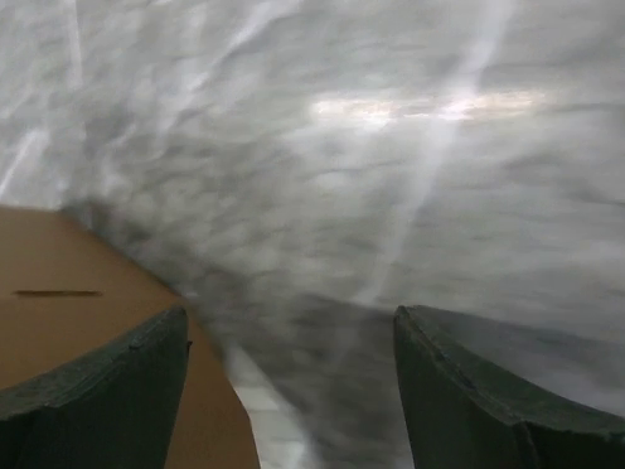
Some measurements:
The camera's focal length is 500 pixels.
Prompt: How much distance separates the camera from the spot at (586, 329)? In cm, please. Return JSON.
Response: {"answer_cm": 12.1}

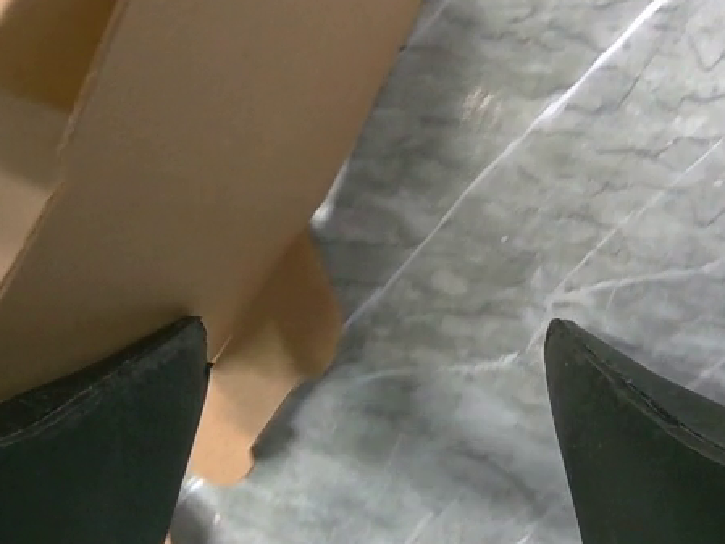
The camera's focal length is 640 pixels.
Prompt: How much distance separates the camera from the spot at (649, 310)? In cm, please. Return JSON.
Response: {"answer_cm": 15.7}

